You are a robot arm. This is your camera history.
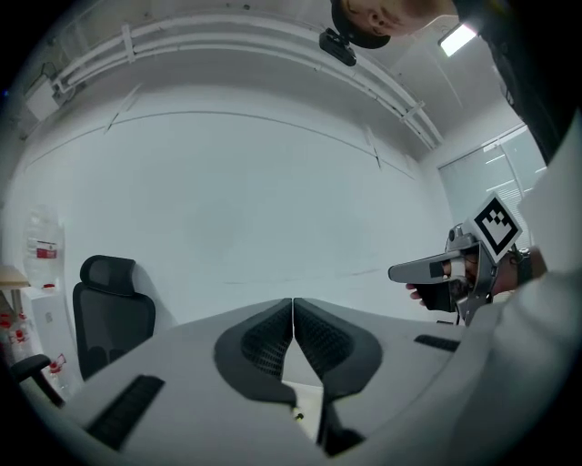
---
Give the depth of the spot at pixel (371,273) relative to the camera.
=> 0.88 meters.
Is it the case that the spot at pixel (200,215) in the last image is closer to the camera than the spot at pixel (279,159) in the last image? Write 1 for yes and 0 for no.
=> 1
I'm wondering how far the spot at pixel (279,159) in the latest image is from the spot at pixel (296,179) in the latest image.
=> 0.17 meters.
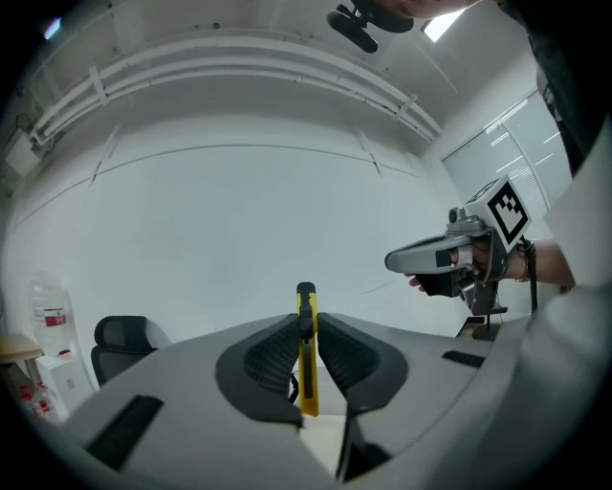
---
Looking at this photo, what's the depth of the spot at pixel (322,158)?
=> 1.02 meters.
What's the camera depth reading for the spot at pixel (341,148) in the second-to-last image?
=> 1.02 meters.
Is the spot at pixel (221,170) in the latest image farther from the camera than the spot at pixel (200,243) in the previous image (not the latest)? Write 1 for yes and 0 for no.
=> 1
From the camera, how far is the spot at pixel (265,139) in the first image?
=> 0.79 meters.
